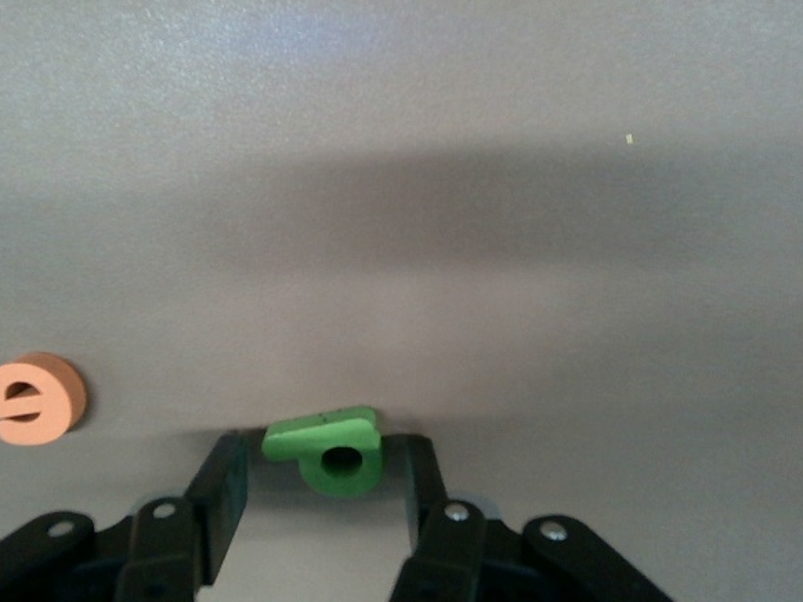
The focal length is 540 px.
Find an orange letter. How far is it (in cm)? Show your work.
Position in the image: (36, 395)
Opposite edges: (15, 359), (55, 439)
Apparent size = √((55 − 15)² + (439 − 359)²) = 89 px
Real size ≈ 2.5 cm
Distance = focal length × real size / apparent size = 540 × 2.5 / 89 = 15.2 cm
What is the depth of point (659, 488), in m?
0.158
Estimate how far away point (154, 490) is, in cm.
16.3
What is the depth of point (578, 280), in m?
0.142
